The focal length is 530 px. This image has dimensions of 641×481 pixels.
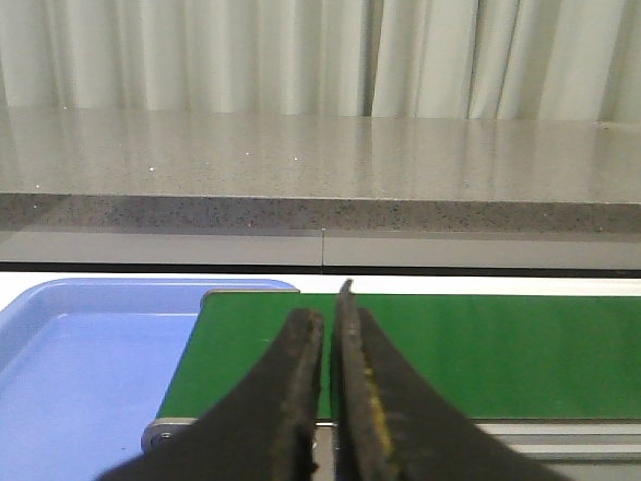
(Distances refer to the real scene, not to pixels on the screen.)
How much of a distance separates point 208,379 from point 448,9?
3.167 feet

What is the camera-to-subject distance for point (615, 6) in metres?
1.046

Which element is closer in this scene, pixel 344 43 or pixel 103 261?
pixel 103 261

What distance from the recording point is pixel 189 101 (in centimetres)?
113.5

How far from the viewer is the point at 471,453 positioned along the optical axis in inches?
2.51

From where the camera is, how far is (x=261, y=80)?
1.120 m

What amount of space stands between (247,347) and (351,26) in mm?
879

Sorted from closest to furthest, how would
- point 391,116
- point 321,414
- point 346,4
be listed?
point 321,414, point 346,4, point 391,116

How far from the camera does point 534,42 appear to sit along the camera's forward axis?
110.0cm

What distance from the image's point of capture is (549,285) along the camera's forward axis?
61.3 cm

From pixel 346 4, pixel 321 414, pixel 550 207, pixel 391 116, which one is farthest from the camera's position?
pixel 391 116

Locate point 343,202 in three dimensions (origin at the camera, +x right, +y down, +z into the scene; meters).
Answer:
(0.026, -0.042, 0.599)

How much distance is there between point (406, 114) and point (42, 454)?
984 mm

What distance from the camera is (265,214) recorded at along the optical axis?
1.979 feet

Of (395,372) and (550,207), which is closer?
(395,372)

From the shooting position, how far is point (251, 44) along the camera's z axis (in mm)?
1090

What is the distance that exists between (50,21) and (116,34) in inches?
5.04

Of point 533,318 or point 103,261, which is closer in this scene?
point 533,318

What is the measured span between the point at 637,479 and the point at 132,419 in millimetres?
332

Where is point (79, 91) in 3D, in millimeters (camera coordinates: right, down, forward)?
(-500, -310, 1118)

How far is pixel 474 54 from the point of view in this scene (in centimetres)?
111.1

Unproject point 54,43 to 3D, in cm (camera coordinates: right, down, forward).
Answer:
(-53.5, -39.6, 108.1)

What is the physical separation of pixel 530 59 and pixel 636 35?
0.236 m
